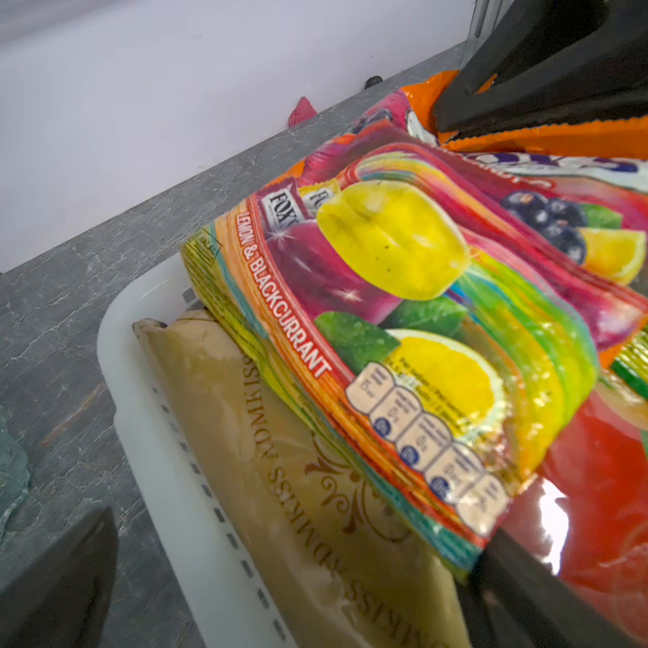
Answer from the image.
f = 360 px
- quick one: does the gold bag at (287, 477) move right or left to get to the orange lemon-and-blackcurrant bag at (401, 315)? Answer in JSON.
- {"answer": "right"}
- Which direction in the image, down or up, should the orange lemon-and-blackcurrant bag at (401, 315) be moved toward the gold bag at (287, 477)? Answer in JSON.
- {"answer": "down"}
- Would the gripper's fingertips pass the gold bag at (287, 477) on a forward move of 5 cm? Answer in JSON.
- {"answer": true}
